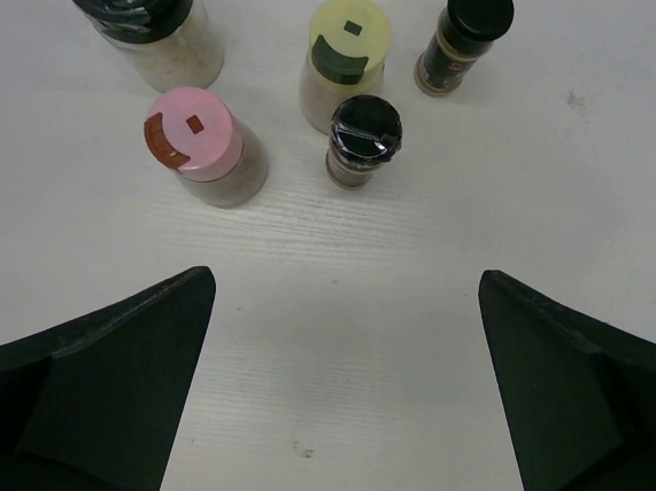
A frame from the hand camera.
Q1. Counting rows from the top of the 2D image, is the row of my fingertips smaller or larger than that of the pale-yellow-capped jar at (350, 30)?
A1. Larger

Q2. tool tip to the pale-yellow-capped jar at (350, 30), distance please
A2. 163 mm

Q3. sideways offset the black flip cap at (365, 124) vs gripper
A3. Right by 6 mm

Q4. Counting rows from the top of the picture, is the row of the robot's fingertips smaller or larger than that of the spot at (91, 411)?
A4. Smaller

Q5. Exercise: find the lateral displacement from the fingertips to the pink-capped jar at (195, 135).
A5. Left by 84 mm

